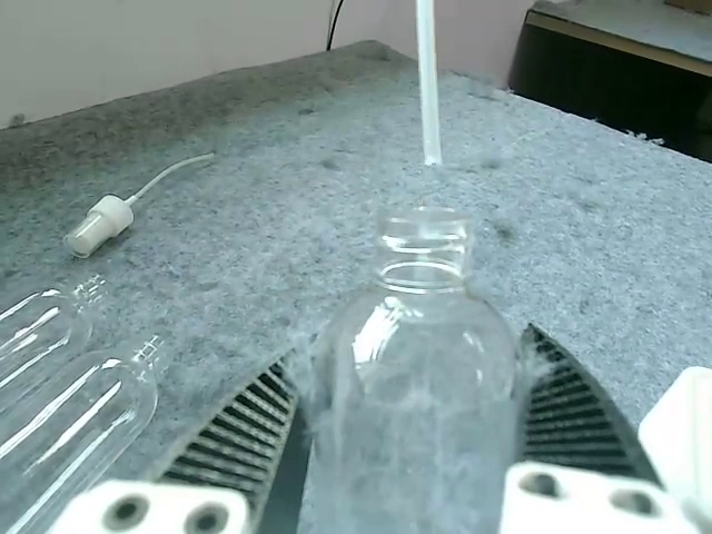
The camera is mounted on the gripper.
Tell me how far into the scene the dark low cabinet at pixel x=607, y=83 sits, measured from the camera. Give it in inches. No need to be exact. 44 inches
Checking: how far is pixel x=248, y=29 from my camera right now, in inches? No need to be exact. 22 inches
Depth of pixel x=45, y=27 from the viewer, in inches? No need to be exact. 16 inches
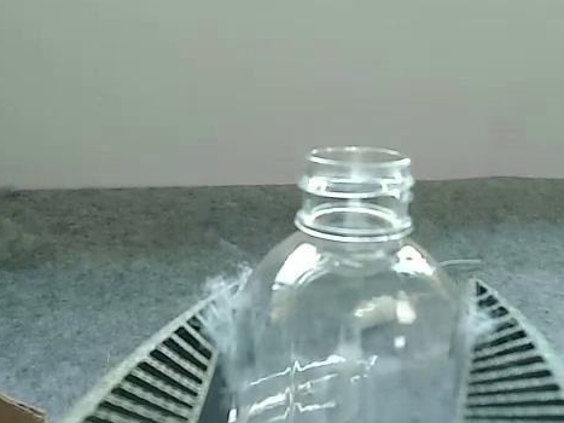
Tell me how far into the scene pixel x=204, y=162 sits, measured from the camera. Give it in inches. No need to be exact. 19 inches
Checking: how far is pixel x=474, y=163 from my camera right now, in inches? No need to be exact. 23 inches
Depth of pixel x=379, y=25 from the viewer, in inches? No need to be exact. 18 inches
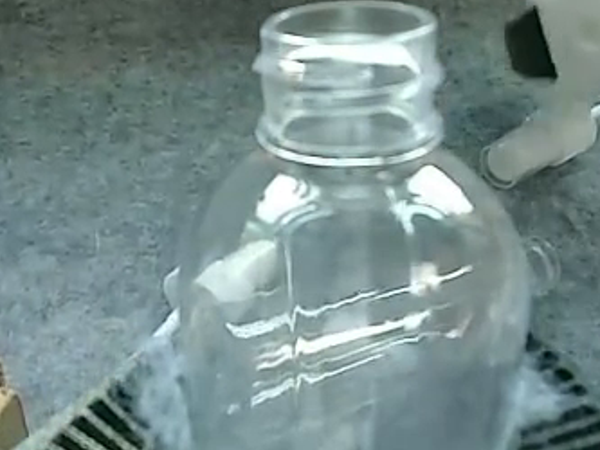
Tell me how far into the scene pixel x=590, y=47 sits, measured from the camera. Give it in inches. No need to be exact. 10 inches
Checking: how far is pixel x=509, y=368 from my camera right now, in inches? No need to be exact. 4 inches
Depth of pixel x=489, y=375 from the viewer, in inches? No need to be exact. 4 inches
